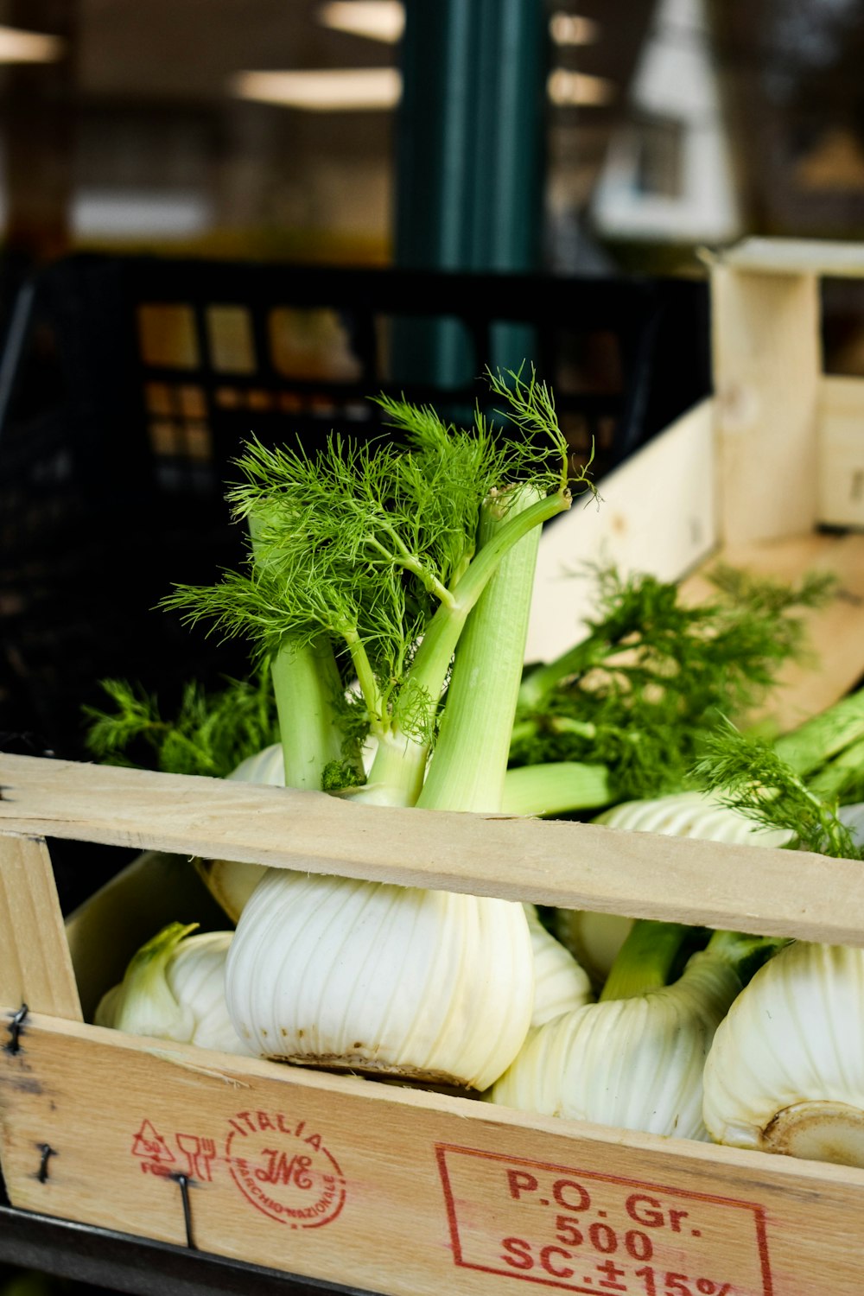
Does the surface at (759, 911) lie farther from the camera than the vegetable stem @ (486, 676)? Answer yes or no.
no
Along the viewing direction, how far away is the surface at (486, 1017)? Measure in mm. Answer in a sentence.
Judging by eye, the surface at (486, 1017) is 563 mm from the camera.
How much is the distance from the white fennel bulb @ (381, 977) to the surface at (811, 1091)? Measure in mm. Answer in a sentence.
As the crow flies, the white fennel bulb @ (381, 977) to the surface at (811, 1091) is 118 mm.
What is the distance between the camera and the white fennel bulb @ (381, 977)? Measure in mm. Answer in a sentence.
The white fennel bulb @ (381, 977) has a depth from the camera of 554 mm.
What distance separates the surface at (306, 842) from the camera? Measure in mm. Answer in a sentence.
The surface at (306, 842) sits 554 mm from the camera.
